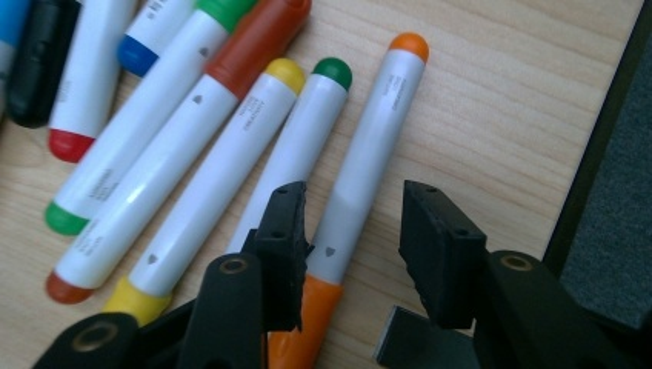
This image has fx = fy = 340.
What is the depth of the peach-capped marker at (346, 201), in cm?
11.6
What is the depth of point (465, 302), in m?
0.072
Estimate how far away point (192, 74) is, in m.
0.116
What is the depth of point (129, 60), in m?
0.117
